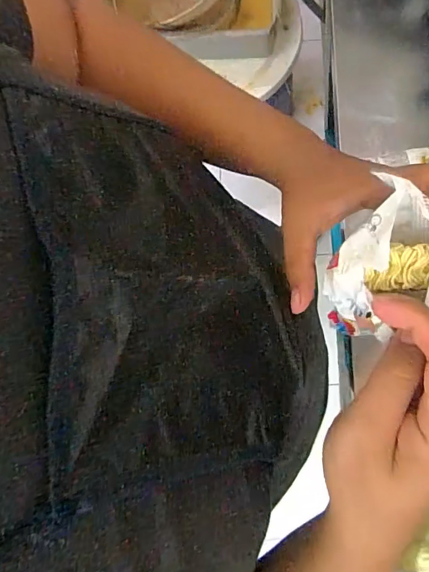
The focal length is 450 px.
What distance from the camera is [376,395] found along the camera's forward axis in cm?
21.6

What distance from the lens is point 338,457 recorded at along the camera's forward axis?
0.223 metres

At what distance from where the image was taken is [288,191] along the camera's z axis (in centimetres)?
29.9

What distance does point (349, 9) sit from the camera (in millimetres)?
749

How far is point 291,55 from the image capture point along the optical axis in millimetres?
1188

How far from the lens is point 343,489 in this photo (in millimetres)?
233
